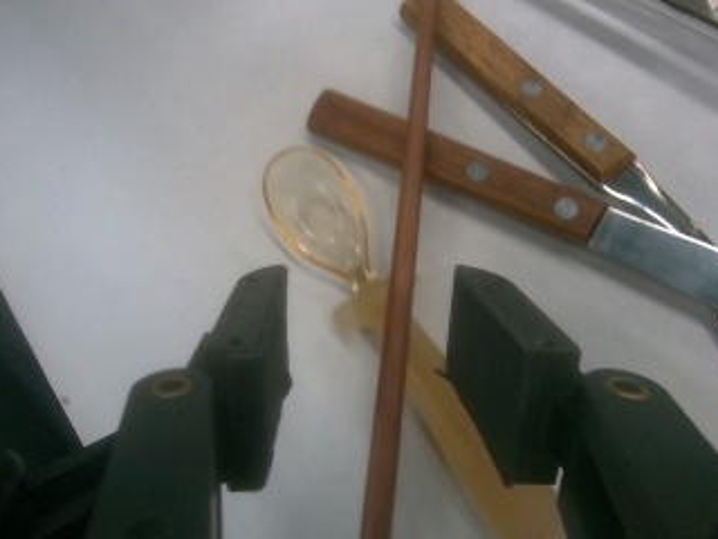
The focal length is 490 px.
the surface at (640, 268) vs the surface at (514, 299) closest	the surface at (514, 299)
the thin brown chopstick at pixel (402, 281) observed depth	13 cm
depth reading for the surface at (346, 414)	14 cm
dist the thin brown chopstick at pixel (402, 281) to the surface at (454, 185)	4 cm
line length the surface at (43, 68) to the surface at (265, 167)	12 cm
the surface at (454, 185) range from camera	15 cm
